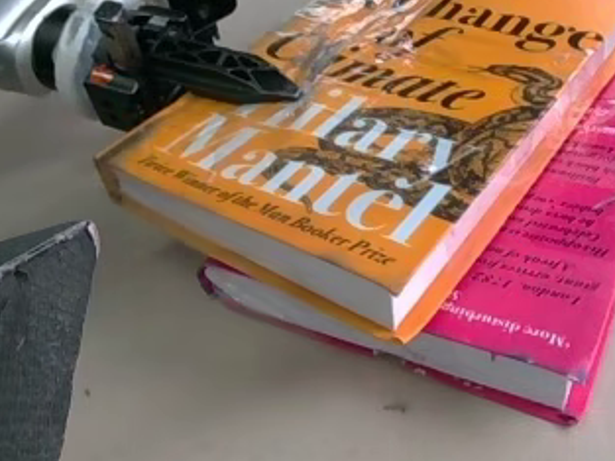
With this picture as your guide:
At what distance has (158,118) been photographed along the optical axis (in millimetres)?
367

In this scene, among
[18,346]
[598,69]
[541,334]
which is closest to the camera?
[18,346]

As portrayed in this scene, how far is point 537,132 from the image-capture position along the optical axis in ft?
1.074

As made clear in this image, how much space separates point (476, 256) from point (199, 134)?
5.34 inches

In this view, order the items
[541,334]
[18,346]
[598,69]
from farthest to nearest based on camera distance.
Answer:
[598,69] > [541,334] > [18,346]

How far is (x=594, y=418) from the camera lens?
0.943 ft

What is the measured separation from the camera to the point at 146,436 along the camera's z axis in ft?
0.998

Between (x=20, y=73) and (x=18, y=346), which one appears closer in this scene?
(x=18, y=346)

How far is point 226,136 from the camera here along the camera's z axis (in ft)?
1.140

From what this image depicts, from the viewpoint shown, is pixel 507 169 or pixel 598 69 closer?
pixel 507 169

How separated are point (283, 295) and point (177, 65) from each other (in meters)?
0.129

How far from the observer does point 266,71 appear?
36.7 centimetres

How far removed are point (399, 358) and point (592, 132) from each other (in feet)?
0.470

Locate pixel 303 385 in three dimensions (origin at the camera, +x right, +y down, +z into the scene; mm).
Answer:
(-2, 61, 314)

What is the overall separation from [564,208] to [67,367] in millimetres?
272

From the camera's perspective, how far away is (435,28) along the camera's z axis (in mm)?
398

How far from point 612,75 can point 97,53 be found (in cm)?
26.0

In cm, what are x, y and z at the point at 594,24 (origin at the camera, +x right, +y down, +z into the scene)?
(14.2, -10.2, 37.7)

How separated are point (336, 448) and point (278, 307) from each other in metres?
0.065

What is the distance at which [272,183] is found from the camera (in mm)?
317

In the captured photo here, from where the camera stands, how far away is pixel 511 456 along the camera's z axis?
0.281 metres

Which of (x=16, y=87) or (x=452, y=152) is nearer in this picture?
(x=452, y=152)

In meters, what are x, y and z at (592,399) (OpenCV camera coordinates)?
(0.105, 0.062, 0.294)
